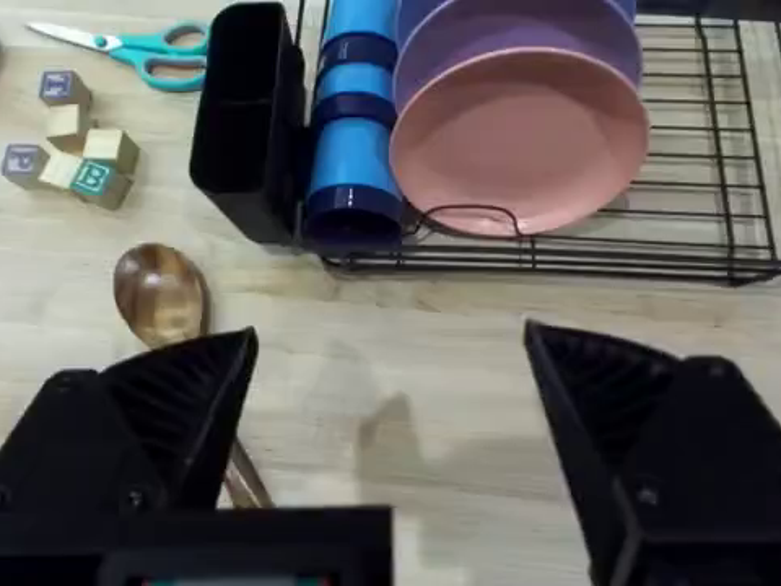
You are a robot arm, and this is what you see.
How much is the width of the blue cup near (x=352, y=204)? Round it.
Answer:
Approximately 0.06 m
